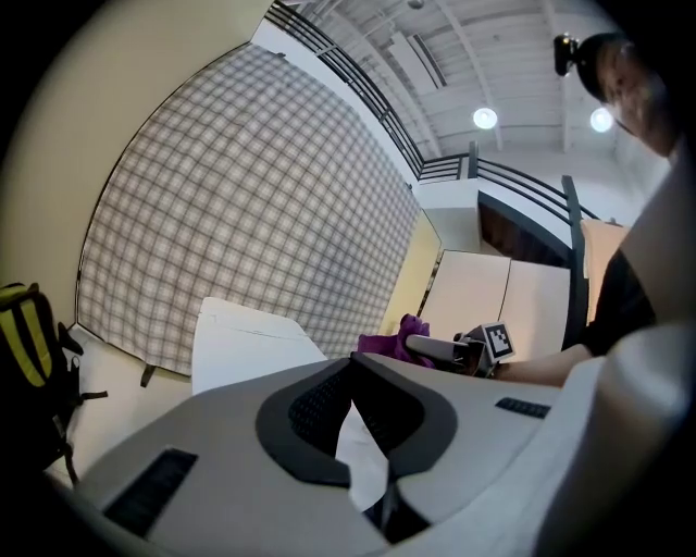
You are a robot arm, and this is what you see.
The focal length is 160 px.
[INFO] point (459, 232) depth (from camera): 8 ft
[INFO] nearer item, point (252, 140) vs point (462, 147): Point (252, 140)
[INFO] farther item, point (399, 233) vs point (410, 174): Point (410, 174)
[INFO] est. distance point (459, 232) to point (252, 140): 10 ft
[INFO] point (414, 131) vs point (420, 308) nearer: Point (420, 308)
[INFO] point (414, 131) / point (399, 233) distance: 12 ft
